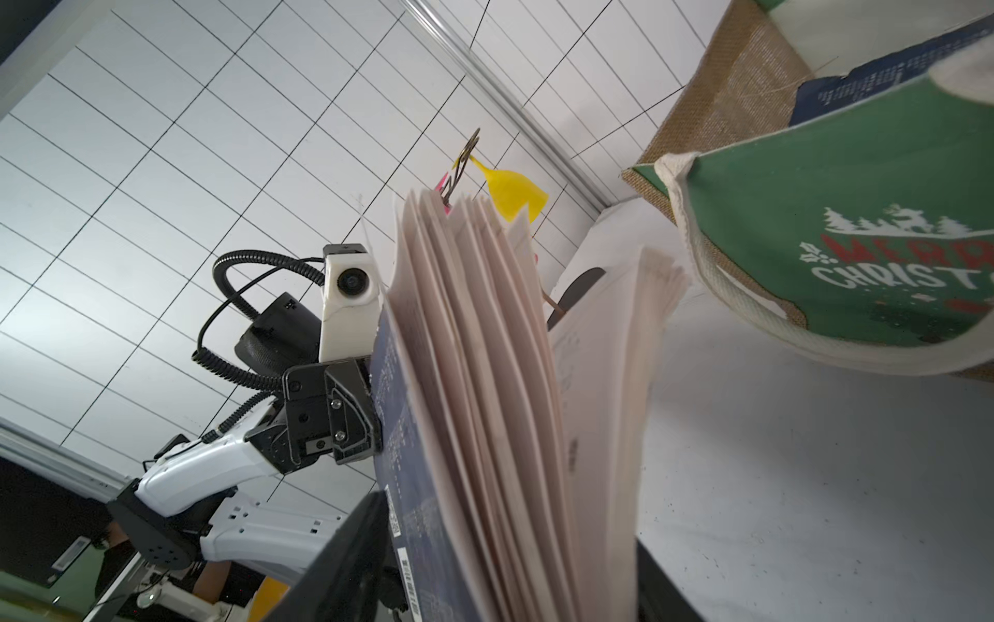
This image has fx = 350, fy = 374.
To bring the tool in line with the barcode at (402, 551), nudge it left.
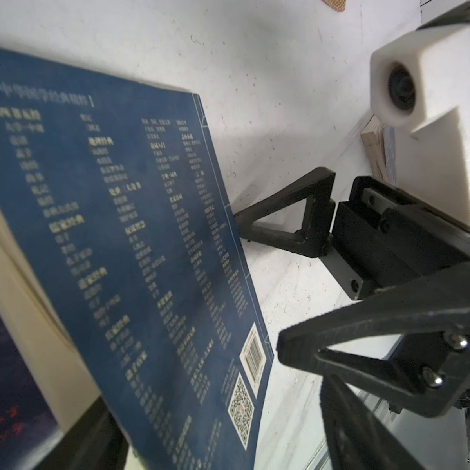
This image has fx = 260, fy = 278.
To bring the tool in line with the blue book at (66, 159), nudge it left.
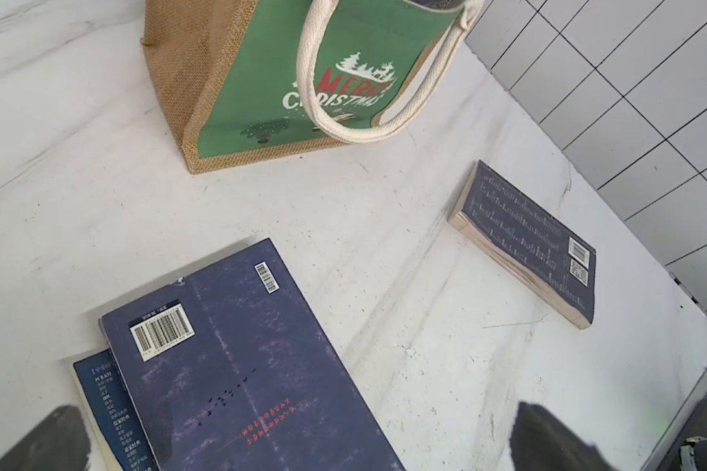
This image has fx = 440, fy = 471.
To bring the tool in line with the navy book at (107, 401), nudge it left.
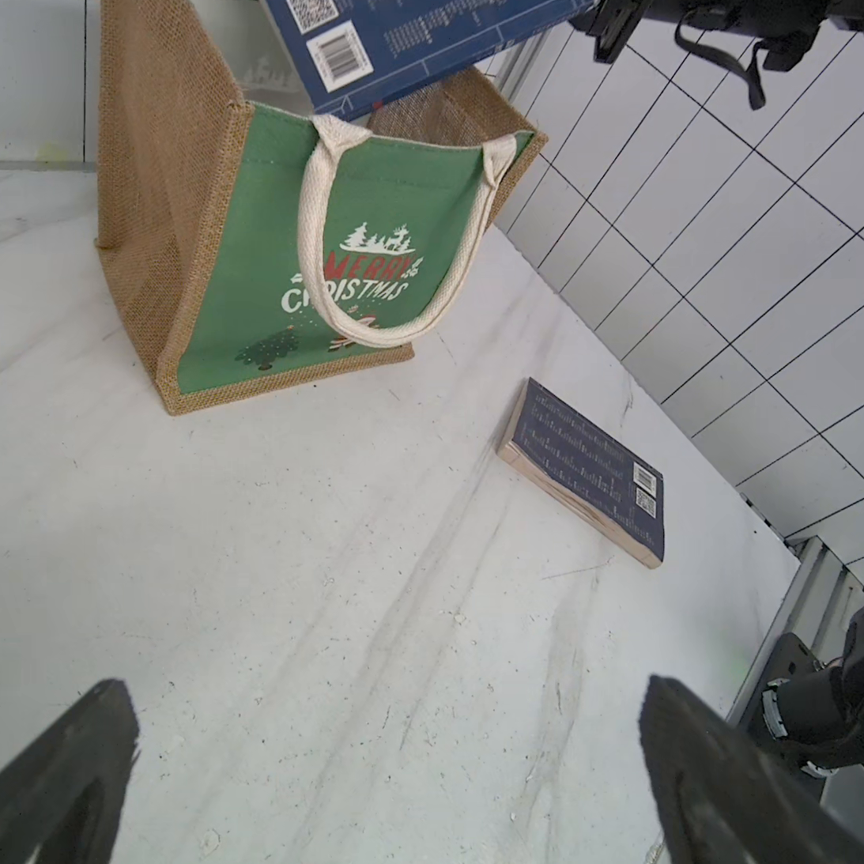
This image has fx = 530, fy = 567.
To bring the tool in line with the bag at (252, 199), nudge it left.
